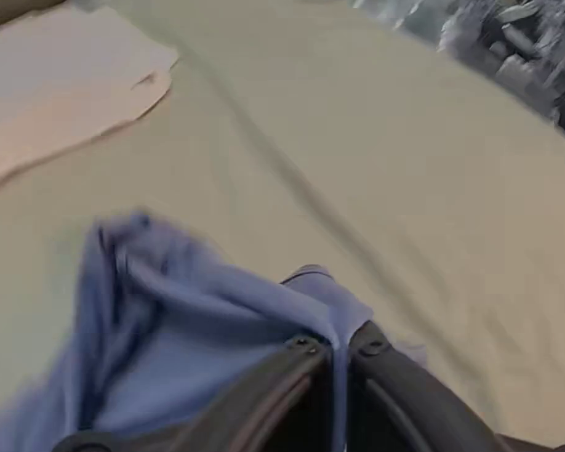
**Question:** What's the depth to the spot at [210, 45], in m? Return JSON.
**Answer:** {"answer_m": 0.48}

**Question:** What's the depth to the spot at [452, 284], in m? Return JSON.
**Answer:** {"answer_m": 0.34}

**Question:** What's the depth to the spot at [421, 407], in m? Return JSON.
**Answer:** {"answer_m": 0.07}

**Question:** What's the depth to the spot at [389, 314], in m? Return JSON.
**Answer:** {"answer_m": 0.30}

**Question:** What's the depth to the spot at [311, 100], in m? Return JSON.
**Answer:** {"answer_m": 0.46}

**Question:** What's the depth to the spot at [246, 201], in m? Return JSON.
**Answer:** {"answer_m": 0.33}

